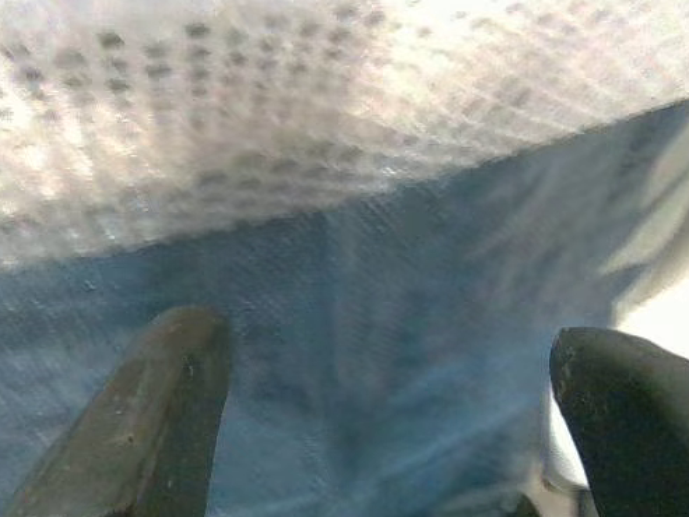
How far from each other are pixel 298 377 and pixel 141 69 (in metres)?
0.140

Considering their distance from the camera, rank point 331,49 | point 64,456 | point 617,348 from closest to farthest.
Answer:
point 64,456
point 617,348
point 331,49

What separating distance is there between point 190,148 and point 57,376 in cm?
8.4

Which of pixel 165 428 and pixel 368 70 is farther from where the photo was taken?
pixel 368 70

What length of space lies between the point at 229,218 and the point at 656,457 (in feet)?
0.358

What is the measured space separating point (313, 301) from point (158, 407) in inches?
4.88

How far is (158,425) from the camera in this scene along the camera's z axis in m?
0.064

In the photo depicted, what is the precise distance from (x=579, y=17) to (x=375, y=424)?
7.69 inches

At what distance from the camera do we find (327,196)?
0.155 metres

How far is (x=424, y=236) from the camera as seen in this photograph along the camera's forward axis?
0.195m

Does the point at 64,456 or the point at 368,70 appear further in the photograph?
the point at 368,70

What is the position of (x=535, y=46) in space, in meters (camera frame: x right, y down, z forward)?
(0.049, -0.054, 0.146)

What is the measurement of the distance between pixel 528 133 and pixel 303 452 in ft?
0.551

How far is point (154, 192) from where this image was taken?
0.131m

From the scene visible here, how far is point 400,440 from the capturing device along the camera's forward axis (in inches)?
11.78

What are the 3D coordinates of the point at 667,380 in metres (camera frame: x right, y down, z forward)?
(0.042, 0.016, 0.074)

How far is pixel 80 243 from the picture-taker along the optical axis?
0.438 ft

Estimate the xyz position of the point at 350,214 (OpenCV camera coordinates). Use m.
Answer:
(0.002, -0.013, 0.165)

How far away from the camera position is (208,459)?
0.082 m

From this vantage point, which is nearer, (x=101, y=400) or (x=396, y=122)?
(x=101, y=400)

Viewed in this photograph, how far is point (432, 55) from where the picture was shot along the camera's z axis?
13.4 cm

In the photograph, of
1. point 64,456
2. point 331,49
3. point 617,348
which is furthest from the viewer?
point 331,49

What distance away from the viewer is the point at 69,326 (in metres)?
0.151
